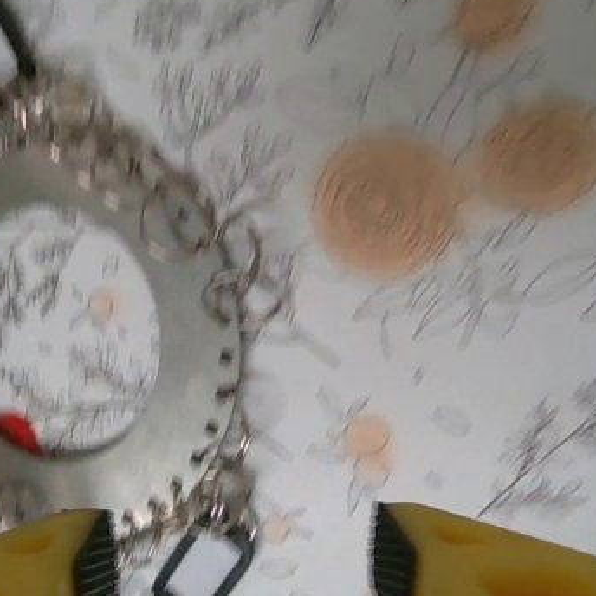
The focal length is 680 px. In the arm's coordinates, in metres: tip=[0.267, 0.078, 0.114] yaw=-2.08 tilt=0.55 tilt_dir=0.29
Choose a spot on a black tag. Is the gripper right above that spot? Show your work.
Black tag: pixel (201, 574)
Spot straight below the gripper: (389, 381)
Offset right in the picture ~ -0.060 m
Offset up in the picture ~ -0.068 m
Picture right, in the arm's axes = (cos(yaw), sin(yaw)) = (cos(-2.08), sin(-2.08)) = (-0.487, -0.873)
Picture up, in the arm's axes = (-sin(yaw), cos(yaw)) = (0.873, -0.487)
Move = offset right * picture right + offset up * picture up = -0.060 * (-0.487, -0.873) + (-0.068) * (0.873, -0.487) = (-0.030, 0.085) m
Target = tip + move = (0.267, 0.078) + (-0.030, 0.085) = (0.237, 0.163) m
Distance to move = sqrt((-0.030)**2 + 0.085**2) = 0.090 m
Lined up (within 0.02 m)? 0.090 >= 0.02, so no
